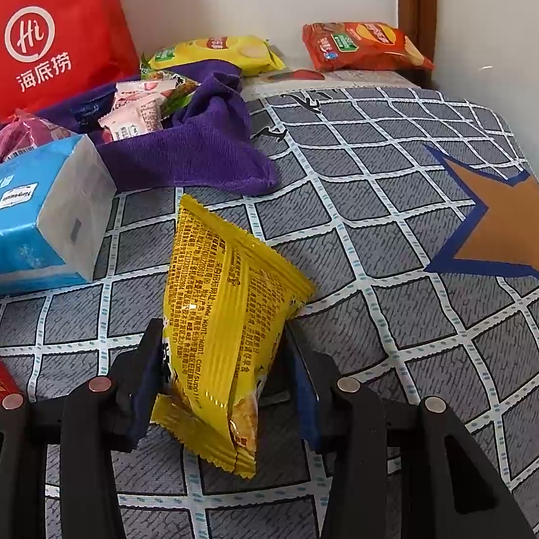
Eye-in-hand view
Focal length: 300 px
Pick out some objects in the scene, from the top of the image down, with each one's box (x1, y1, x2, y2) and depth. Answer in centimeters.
red snack packet: [302, 22, 434, 71]; 32.0 cm
purple cloth: [35, 60, 278, 195]; 18.0 cm
pink snack packet: [112, 80, 177, 111]; 25.8 cm
pink snack packet: [99, 93, 163, 142]; 22.8 cm

